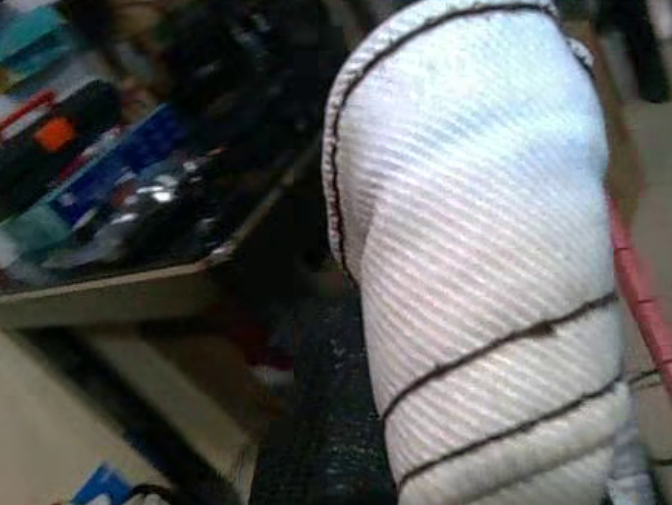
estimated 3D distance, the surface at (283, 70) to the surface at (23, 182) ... 419 millimeters
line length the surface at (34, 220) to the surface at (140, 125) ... 210 millimeters
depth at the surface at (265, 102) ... 849 millimeters
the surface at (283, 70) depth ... 975 millimeters
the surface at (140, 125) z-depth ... 974 millimeters
